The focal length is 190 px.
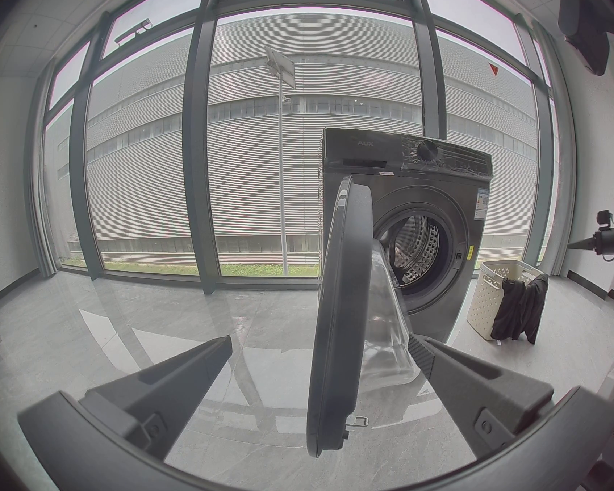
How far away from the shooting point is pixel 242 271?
4.324 feet

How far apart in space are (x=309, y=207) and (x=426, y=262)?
2.446 feet

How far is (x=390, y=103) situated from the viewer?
930 mm

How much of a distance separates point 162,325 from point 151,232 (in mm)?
776

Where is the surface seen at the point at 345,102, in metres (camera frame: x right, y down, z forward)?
(0.225, -0.862, 0.944)

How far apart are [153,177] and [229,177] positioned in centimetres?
63.2

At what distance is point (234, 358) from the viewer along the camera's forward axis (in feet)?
2.345

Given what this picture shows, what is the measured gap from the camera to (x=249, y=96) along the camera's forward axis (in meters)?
0.943

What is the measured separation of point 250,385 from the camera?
23.42 inches

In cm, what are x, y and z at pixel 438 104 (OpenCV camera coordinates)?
(75.7, -82.6, 78.4)

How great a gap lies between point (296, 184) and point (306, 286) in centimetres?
66.9

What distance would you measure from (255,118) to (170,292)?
4.363ft

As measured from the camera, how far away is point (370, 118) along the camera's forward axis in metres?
0.970

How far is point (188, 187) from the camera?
3.192ft

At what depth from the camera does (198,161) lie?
0.991 meters

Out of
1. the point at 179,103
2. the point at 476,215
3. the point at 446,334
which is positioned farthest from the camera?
the point at 179,103

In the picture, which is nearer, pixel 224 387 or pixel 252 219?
pixel 224 387

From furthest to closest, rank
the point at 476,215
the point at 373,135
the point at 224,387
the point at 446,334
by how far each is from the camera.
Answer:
1. the point at 446,334
2. the point at 224,387
3. the point at 476,215
4. the point at 373,135

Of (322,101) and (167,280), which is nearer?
(322,101)

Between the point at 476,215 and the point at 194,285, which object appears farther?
the point at 194,285

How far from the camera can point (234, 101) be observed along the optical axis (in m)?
0.953

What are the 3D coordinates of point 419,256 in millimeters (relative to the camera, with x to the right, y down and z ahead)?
(462, 45, 697)

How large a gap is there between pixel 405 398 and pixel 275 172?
1278 mm
